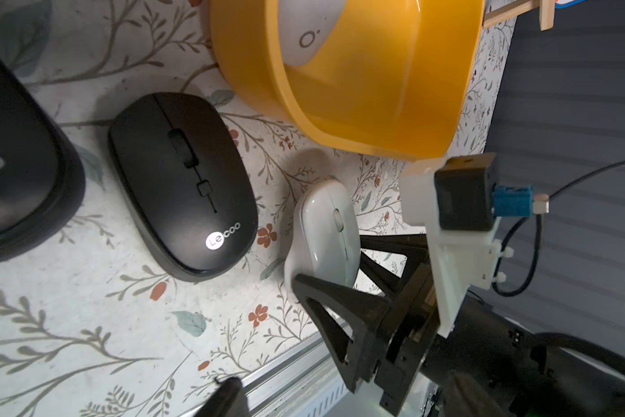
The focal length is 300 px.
Which is horizontally closer to the image's left edge, the glossy white mouse seen at (325,247) or the black mouse seen at (176,156)?
A) the glossy white mouse
B) the black mouse
-> B)
Is it correct to say that the glossy white mouse seen at (325,247) sits nearer to the camera than the black mouse seen at (176,156)?
A) yes
B) no
-> B)
Would a sideways shift to the camera's right take the gripper away from or toward the black mouse seen at (176,156)?
A) toward
B) away from
-> B)
First claim: the black mouse seen at (176,156) is nearer the camera than the glossy white mouse seen at (325,247). Second claim: the glossy white mouse seen at (325,247) is nearer the camera than the black mouse seen at (176,156). Which is true, the second claim or the first claim?
A) the second claim
B) the first claim
-> B)
